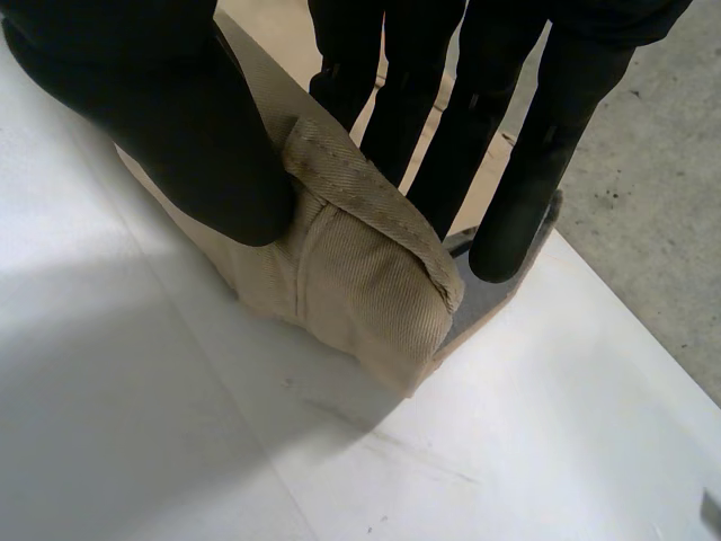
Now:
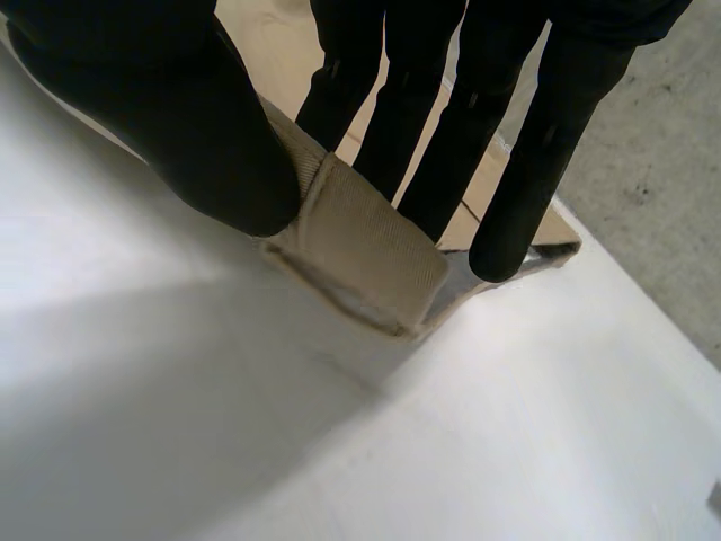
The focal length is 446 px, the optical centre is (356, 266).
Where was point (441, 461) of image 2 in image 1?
[458, 516]
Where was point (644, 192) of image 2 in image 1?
[615, 196]
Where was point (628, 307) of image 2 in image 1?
[604, 312]
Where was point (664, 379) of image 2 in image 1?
[644, 386]
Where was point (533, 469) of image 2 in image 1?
[546, 508]
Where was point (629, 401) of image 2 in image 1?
[620, 415]
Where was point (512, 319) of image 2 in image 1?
[507, 338]
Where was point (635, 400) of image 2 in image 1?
[625, 413]
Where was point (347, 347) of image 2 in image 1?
[351, 392]
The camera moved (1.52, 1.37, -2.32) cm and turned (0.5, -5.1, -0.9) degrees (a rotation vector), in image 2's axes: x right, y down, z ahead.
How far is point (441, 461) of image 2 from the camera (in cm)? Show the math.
Match in image 1: (458, 516)
Lens distortion: small
Corrected for the turn = (458, 516) rotated by (-0.5, 5.1, 0.9) degrees = (497, 529)
Disparity in y = 529 - 461 = 68 px
Pixels from centre = 529 - 266 = 263 px
Depth = (focal length · move down - pixels from centre · move ahead) / disparity = (446 · 1.37 - 263 · (-2.32)) / 68 = (611.02 - (-610.16)) / 68 = 1221.18 / 68 = 18.0 cm
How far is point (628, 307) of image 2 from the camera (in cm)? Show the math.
Match in image 1: (604, 312)
Lens distortion: small
Corrected for the turn = (604, 312) rotated by (-0.5, 5.1, 0.9) degrees = (658, 323)
Disparity in x = 658 - 628 = 30 px
Pixels from centre = 658 - 356 = 302 px
Depth = (focal length · move right - pixels from centre · move ahead) / disparity = (446 · 1.52 - 302 · (-2.32)) / 30 = (677.92 - (-700.64)) / 30 = 1378.56 / 30 = 46.0 cm
